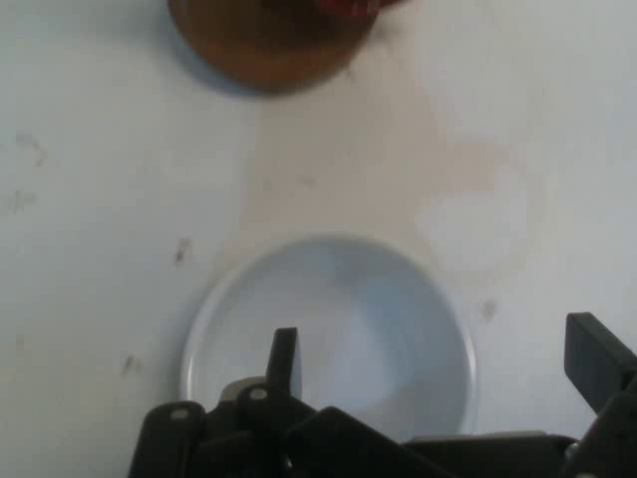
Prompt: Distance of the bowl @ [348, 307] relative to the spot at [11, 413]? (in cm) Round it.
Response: It's about 21 cm.

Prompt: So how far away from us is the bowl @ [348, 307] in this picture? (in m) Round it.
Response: Roughly 0.37 m.

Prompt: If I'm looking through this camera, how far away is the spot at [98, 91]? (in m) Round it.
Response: Around 0.41 m.

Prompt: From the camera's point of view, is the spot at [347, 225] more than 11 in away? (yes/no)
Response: Yes

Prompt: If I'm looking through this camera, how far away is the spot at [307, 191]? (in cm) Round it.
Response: I'd say 39 cm.

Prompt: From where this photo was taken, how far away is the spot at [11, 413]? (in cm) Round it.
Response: 36 cm, roughly.

